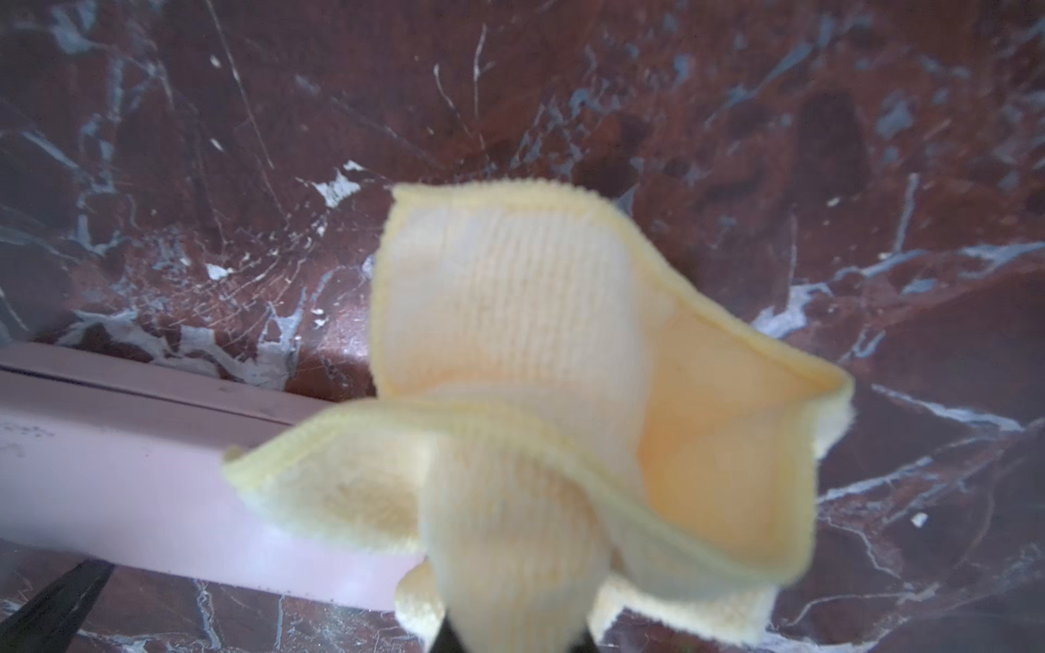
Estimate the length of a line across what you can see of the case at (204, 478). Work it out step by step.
Physical size ≈ 7.1 cm
Opposite edges: (185, 576), (223, 381)
Size in pixels = sqrt((223 - 185)^2 + (576 - 381)^2) = 199 px
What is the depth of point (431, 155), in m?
0.099
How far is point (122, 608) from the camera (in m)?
0.208
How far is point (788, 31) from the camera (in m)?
0.084
